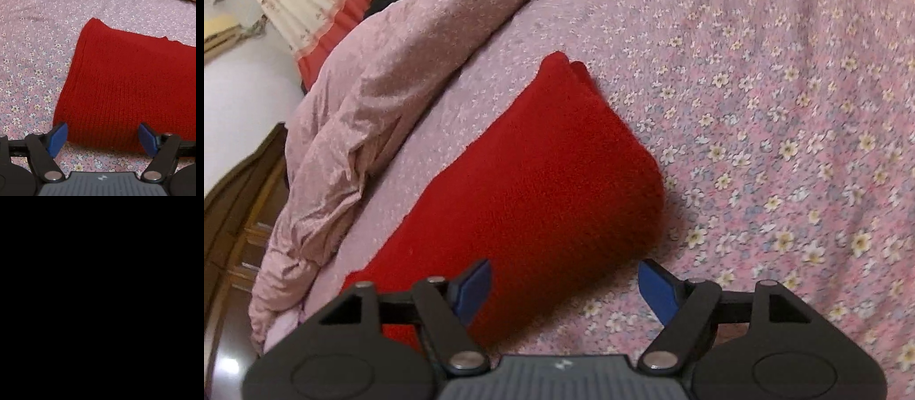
Input: How distant is the spot at pixel (39, 53) from the spot at pixel (4, 93) in inches?
Output: 3.7 inches
Input: distance from camera to the spot at pixel (93, 166) in inches?
Output: 7.1 inches
Input: What's the range from the camera to the spot at pixel (64, 160) in inches?
Output: 7.2 inches
Input: Compare the depth of the spot at pixel (0, 30) and the spot at pixel (39, 53); which is closer to the camera?
Output: The spot at pixel (39, 53)
Input: How far apart, point to point, are the spot at pixel (21, 22) and the spot at pixel (64, 160) in inches?
Output: 12.8 inches
Input: Determine the distance from the spot at pixel (0, 30) to the spot at pixel (93, 166). Use inches.
Output: 13.5 inches
Input: I'd like the distance from the camera to the spot at pixel (69, 58). Use inches.
Output: 10.7 inches
